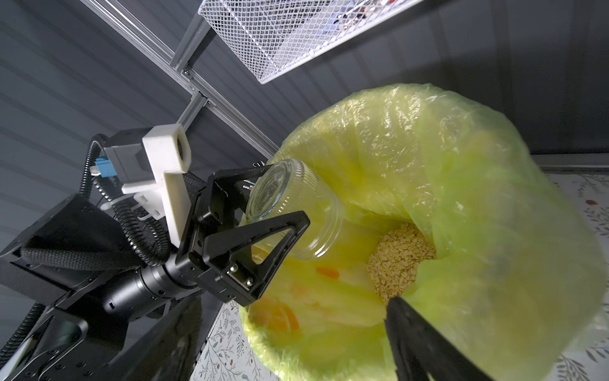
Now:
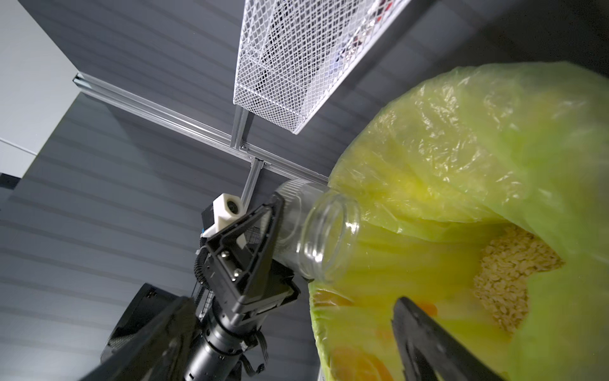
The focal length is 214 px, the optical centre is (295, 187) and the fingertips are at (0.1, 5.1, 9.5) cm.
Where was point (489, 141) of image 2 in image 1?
[426, 155]
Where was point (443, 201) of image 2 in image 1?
[371, 192]
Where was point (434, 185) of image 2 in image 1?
[370, 177]
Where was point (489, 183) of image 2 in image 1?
[410, 188]
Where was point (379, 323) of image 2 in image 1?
[294, 280]
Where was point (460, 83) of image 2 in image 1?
[427, 99]
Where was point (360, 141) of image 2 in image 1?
[324, 116]
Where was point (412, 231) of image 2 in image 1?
[339, 210]
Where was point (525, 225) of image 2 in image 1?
[420, 225]
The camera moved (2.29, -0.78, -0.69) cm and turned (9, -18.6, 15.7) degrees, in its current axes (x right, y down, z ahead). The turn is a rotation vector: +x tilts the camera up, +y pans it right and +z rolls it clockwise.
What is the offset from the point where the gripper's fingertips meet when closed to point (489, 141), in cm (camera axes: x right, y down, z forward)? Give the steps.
In image 1: (426, 155)
Lens distortion: small
Corrected for the turn = (426, 155) rotated by (-9, 18.6, -15.7) degrees = (528, 129)
Shift in x = 528 - 489 = 39 px
Pixels from centre = 528 - 295 = 233 px
Depth = (focal length × move right - pixels from centre × move ahead) / shift = (214 × 2.29 - 233 × (-0.69)) / 39 = (490.06 - (-160.77)) / 39 = 650.83 / 39 = 16.7 cm
Right of the camera ≈ 15.3 cm
Down from the camera ≈ -3.3 cm
From the fingertips = (right, down, depth) - fingertips = (15.3, -3.3, 16.7) - (0.1, 5.1, 9.5) = (15.2, -8.4, 7.2) cm
Would the fingertips close on that exact spot? no
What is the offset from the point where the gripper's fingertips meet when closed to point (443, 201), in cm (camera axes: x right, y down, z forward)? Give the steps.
In image 1: (371, 192)
Lens distortion: small
Corrected for the turn = (371, 192) rotated by (-9, 18.6, -15.7) degrees = (467, 194)
Shift in x = 467 - 443 = 24 px
Pixels from centre = 467 - 295 = 172 px
Depth = (focal length × move right - pixels from centre × move ahead) / shift = (214 × 2.29 - 172 × (-0.69)) / 24 = (490.06 - (-118.68)) / 24 = 608.74 / 24 = 25.4 cm
Right of the camera ≈ 17.7 cm
Down from the camera ≈ 1.5 cm
From the fingertips = (right, down, depth) - fingertips = (17.7, 1.5, 25.4) - (0.1, 5.1, 9.5) = (17.6, -3.6, 15.9) cm
Would the fingertips close on that exact spot? no
